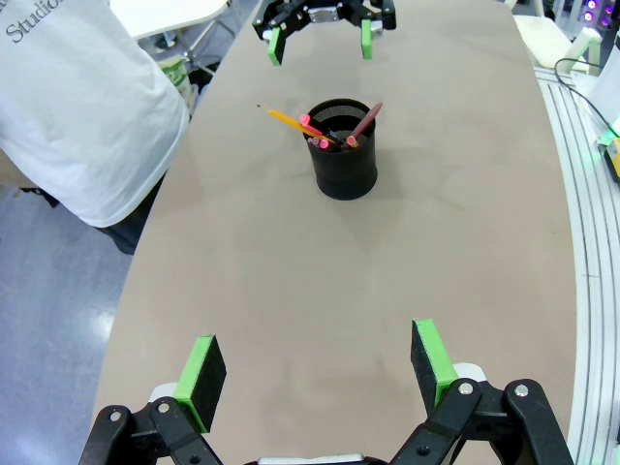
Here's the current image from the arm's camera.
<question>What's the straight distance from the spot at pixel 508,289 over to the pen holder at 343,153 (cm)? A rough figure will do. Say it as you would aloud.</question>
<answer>Twenty-five centimetres</answer>
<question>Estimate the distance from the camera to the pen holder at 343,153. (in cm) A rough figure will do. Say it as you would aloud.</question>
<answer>Thirty-six centimetres</answer>
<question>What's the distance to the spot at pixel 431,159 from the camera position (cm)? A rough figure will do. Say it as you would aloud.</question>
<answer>Forty-six centimetres</answer>
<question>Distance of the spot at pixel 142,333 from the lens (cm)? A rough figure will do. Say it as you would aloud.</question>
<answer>Forty-two centimetres</answer>
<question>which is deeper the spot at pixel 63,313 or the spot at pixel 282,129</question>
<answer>The spot at pixel 63,313</answer>
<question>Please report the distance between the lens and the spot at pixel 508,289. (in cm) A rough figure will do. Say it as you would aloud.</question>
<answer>Thirty-seven centimetres</answer>
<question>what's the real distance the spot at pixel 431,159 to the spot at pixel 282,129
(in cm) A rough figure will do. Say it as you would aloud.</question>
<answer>Twenty-three centimetres</answer>
